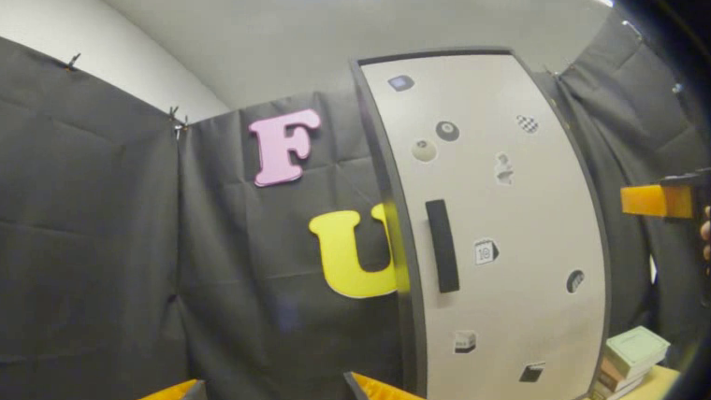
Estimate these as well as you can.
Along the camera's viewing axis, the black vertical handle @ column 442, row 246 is 0.436 metres out.
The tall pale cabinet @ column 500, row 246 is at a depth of 0.461 metres.
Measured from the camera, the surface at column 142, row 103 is 0.956 metres away.
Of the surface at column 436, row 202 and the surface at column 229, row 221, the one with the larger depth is the surface at column 229, row 221.
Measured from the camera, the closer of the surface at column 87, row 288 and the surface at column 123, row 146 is the surface at column 87, row 288.
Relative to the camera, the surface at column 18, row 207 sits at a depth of 0.363 metres.
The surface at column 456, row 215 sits 0.472 metres from the camera.
